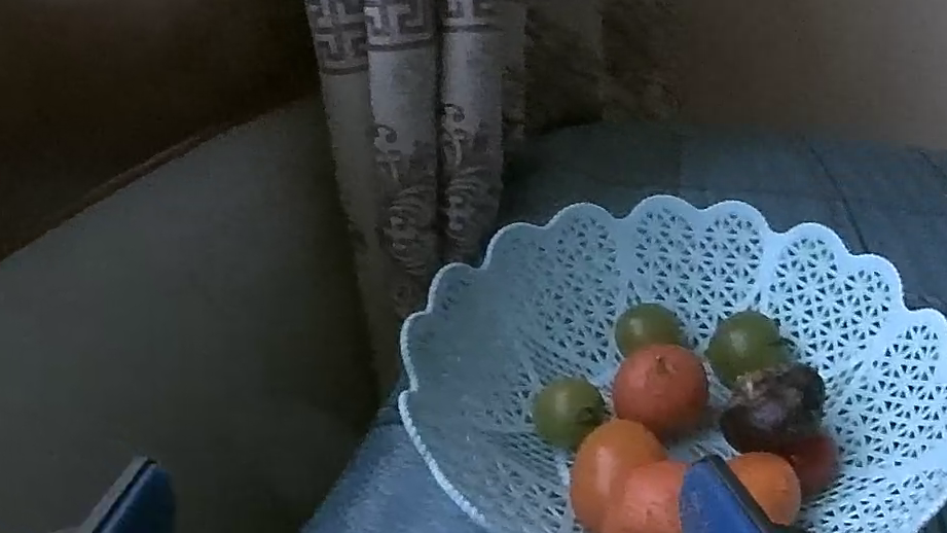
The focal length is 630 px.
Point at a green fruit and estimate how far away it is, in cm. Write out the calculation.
Position in the image: (569, 410)
Endpoints: (539, 435), (593, 386)
Size in the image = √((593 - 539)² + (435 - 386)²) = 73 px
Actual size ≈ 2.8 cm
Distance = focal length × actual size / size in the image = 630 × 2.8 / 73 = 24.2 cm
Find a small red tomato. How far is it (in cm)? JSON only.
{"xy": [660, 386], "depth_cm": 22.1}
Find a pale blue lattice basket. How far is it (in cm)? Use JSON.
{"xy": [506, 325], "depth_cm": 27.7}
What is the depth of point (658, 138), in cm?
52.3
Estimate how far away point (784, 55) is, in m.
1.00
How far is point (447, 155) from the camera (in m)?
0.33
